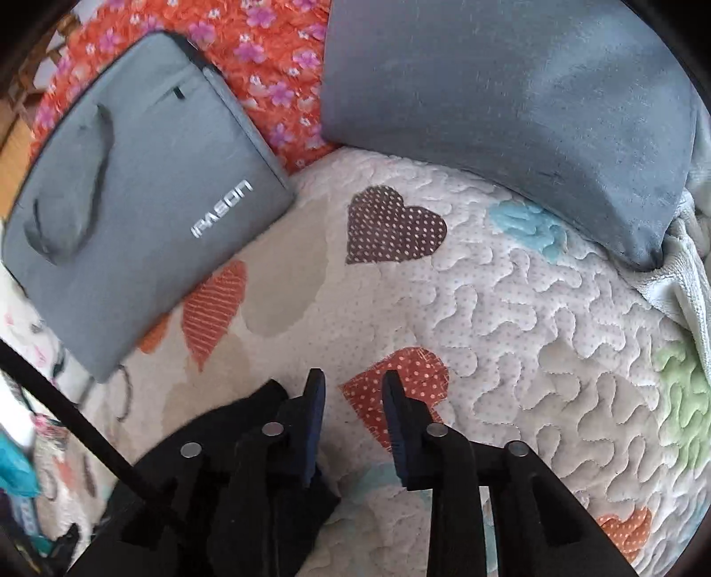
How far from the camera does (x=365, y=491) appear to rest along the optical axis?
0.379ft

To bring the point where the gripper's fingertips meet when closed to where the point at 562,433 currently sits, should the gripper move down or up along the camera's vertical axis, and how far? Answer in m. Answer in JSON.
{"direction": "down", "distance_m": 0.028}

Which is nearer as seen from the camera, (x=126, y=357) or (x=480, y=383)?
(x=480, y=383)

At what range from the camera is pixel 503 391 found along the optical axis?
4.59 inches

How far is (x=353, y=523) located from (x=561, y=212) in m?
0.213

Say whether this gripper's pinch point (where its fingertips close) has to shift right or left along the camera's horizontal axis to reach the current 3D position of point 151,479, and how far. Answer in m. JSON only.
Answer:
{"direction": "left", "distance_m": 0.055}

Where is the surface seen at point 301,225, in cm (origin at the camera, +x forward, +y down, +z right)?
(21.5, -6.5, -4.1)

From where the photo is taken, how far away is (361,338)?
0.506ft

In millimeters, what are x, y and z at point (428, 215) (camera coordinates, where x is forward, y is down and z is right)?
(175, -62, 52)

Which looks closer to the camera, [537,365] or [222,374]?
[537,365]

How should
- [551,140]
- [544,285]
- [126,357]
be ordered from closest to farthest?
[551,140]
[544,285]
[126,357]

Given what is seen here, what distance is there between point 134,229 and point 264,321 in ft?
0.572

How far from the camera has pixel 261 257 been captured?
0.216 meters

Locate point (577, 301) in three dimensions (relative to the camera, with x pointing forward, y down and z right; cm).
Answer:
(11.8, -0.2, 13.0)

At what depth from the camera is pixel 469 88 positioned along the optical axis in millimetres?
115

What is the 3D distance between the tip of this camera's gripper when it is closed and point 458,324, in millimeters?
63

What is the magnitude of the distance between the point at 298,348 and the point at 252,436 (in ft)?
0.308

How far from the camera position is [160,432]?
17.5 centimetres

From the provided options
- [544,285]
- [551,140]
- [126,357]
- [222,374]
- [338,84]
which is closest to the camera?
[551,140]

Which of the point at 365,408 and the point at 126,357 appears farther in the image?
the point at 126,357

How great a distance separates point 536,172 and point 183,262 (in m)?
0.287

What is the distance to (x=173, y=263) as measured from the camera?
219mm

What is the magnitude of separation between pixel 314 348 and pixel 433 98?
183 millimetres

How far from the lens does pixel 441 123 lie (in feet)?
0.483

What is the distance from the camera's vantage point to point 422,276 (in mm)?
158

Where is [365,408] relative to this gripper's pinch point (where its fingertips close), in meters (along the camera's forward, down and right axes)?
(0.007, 0.018, 0.006)

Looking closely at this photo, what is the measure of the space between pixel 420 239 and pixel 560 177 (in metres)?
0.100
